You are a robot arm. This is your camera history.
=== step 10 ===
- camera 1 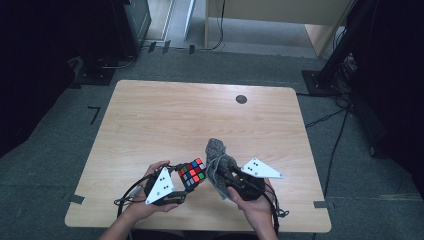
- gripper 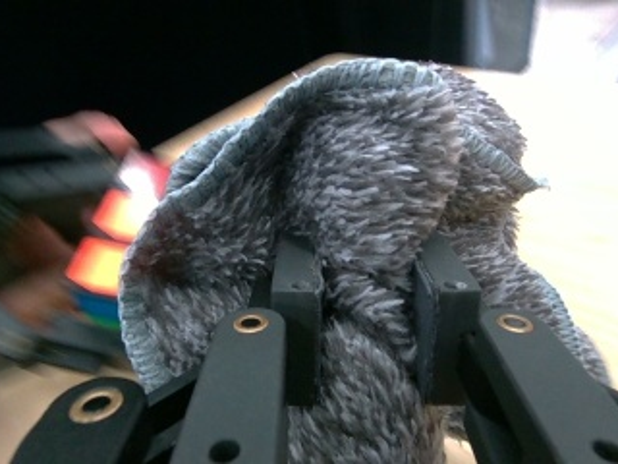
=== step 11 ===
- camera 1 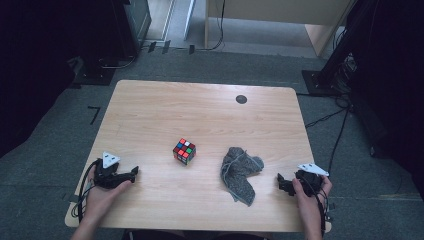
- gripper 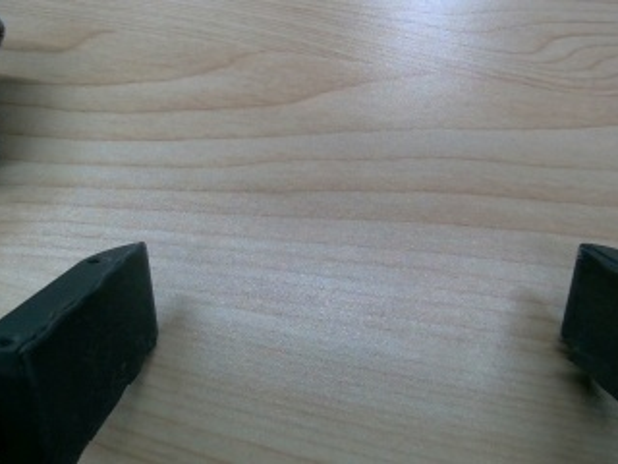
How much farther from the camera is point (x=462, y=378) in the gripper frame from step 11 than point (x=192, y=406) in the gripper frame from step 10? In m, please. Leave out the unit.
0.038

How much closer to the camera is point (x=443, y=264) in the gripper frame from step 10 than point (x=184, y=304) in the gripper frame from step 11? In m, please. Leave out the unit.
0.023

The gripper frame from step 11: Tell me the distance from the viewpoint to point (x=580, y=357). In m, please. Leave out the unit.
0.085

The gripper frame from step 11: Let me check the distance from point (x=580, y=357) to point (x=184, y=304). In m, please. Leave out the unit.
0.088

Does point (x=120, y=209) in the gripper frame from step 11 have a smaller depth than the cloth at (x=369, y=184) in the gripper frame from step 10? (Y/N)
N

